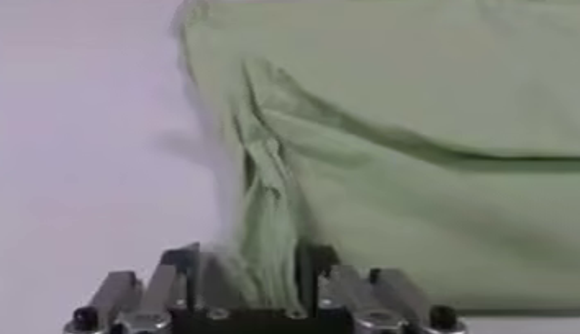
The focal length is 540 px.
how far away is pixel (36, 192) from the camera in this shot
about 27.3 centimeters
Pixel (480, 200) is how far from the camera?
about 29.3 centimeters
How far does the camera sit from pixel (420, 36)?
about 43.8 centimeters
